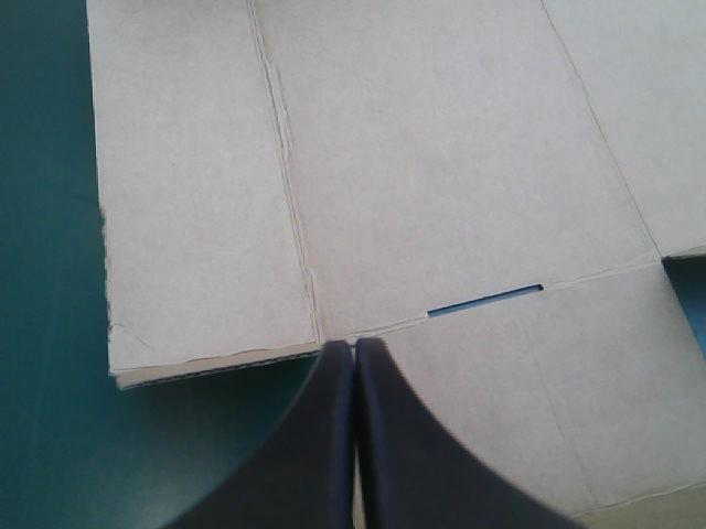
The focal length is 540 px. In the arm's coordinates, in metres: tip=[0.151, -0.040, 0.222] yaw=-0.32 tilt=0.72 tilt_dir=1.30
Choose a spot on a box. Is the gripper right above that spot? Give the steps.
Box: at (441, 165)
Going straight down, the gripper lands at: (369, 410)
Error right in the image ~ 0.046 m
Error up in the image ~ 0.129 m
Image right, in the arm's axes = (cos(yaw), sin(yaw)) = (cos(-0.32), sin(-0.32)) = (0.949, -0.315)
Image up, in the arm's axes = (-sin(yaw), cos(yaw)) = (0.315, 0.949)
Move = error right * image right + error up * image up = 0.046 * (0.949, -0.315) + 0.129 * (0.315, 0.949) = (0.084, 0.108) m
Target = tip + move = (0.151, -0.040) + (0.084, 0.108) = (0.235, 0.068) m
Length of the move = sqrt(0.084**2 + 0.108**2) = 0.137 m
Lined up (within 0.02 m)? 0.137 >= 0.02, so no
